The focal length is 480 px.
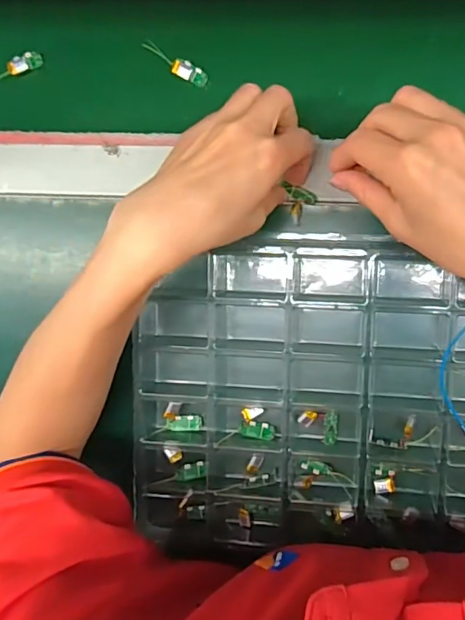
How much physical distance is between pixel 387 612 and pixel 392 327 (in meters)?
0.197

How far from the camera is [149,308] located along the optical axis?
1.288ft

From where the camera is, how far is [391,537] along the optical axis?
0.355m

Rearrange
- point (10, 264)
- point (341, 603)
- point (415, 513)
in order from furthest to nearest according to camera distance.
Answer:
point (10, 264) > point (415, 513) > point (341, 603)

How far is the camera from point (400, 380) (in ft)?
1.147

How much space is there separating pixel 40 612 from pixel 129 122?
0.389 metres

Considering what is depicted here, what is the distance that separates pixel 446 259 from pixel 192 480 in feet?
0.867

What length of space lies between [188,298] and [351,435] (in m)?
0.166

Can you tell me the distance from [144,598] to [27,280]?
0.838 feet

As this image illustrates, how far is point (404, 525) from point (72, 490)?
0.234 m

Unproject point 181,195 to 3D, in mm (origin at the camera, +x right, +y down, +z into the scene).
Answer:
(-26, -63, 271)

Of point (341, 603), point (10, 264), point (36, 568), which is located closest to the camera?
point (341, 603)

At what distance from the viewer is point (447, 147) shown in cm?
21.8

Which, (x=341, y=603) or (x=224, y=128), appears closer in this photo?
(x=341, y=603)

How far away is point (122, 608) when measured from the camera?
0.277m

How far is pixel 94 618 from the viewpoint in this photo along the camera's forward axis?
270 mm

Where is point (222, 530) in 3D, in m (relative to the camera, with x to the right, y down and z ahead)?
(-0.004, 0.175, 0.397)

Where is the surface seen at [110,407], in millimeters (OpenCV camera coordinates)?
(-88, 72, 387)

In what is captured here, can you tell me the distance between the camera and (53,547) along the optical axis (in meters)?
0.294

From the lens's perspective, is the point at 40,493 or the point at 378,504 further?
the point at 378,504

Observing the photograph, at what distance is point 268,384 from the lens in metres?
0.381

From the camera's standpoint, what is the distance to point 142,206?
0.905ft
